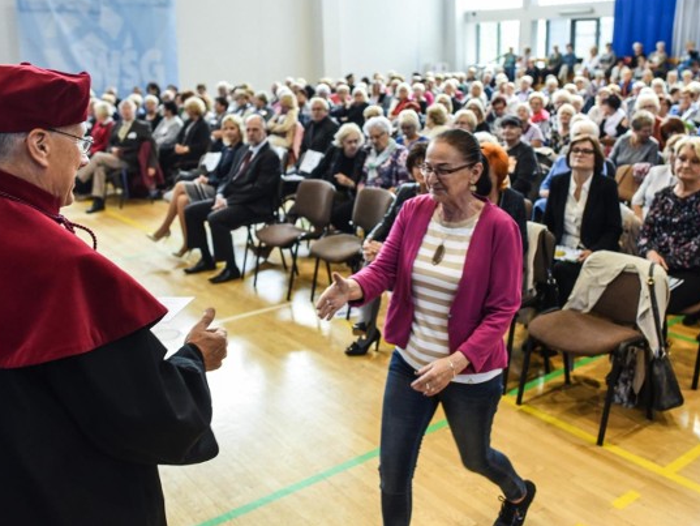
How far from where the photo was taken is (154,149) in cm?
1042

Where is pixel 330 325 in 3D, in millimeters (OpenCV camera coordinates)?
(-155, 494, 5729)

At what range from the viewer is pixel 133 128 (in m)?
10.3

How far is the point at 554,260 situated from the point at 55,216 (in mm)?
3925

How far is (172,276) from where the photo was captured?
23.5ft

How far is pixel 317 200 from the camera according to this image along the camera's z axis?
254 inches

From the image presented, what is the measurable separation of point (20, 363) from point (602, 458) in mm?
3206

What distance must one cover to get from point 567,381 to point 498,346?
2.33 metres

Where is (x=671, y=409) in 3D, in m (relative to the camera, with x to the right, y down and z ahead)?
(1.83, 0.83, 4.16)

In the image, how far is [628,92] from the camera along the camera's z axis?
54.9ft

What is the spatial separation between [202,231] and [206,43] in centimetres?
1315

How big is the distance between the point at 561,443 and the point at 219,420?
1.92 meters

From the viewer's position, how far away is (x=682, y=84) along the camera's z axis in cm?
1454

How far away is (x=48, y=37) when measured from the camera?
17195 mm

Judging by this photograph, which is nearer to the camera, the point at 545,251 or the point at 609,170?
the point at 545,251

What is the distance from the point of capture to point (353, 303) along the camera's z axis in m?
2.55

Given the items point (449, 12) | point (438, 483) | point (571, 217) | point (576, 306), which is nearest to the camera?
point (438, 483)

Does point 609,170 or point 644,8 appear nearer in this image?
point 609,170

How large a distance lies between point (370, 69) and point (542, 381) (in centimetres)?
1855

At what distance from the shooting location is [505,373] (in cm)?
455

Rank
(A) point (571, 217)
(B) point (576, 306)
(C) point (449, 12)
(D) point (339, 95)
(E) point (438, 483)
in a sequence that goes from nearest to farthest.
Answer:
(E) point (438, 483)
(B) point (576, 306)
(A) point (571, 217)
(D) point (339, 95)
(C) point (449, 12)

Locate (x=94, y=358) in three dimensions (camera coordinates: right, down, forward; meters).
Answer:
(-0.46, 0.17, 1.30)

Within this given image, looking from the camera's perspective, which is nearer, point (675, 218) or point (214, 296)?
point (675, 218)
